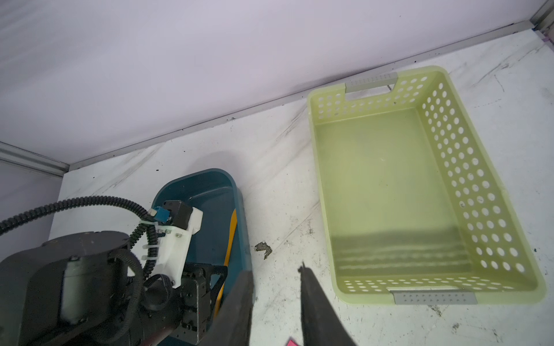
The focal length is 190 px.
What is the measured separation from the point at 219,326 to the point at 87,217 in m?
0.581

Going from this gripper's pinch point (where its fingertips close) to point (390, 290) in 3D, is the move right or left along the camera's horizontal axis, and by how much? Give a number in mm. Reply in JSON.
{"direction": "right", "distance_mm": 138}

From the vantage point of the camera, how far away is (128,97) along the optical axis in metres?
0.401

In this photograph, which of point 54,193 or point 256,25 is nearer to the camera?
point 256,25

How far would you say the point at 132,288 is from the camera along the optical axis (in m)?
0.180

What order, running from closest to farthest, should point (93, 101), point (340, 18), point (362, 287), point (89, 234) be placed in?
point (89, 234)
point (362, 287)
point (340, 18)
point (93, 101)

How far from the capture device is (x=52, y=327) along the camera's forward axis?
13.1 centimetres

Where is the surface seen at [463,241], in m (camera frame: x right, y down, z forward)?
(0.278, 0.102, 0.285)

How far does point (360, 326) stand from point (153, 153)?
1.724ft

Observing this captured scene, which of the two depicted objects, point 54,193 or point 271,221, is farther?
point 54,193

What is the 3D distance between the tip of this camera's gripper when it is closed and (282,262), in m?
0.258

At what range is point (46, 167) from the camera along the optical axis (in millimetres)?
518

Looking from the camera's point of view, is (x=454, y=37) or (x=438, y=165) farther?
(x=454, y=37)

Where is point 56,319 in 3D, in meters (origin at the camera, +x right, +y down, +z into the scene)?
(-0.149, 0.098, 0.134)

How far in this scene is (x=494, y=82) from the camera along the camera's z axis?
0.352m

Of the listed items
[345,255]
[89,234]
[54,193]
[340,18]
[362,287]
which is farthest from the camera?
[54,193]

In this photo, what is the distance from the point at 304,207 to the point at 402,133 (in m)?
0.218

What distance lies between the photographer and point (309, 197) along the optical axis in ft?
1.171

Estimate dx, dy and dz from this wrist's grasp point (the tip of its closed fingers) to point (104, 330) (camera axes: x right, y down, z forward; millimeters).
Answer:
(-138, 75, 65)

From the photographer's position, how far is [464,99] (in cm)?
35.4

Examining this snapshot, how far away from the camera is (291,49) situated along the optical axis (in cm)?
36.6

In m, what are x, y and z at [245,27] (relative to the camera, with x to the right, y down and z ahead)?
(-0.047, -0.215, 0.321)

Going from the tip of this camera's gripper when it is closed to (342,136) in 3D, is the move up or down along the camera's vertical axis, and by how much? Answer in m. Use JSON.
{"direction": "up", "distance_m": 0.106}

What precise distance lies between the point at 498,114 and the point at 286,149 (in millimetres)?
369

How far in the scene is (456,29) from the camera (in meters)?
0.393

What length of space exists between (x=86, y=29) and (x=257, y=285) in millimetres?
454

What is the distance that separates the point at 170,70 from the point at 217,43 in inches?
4.09
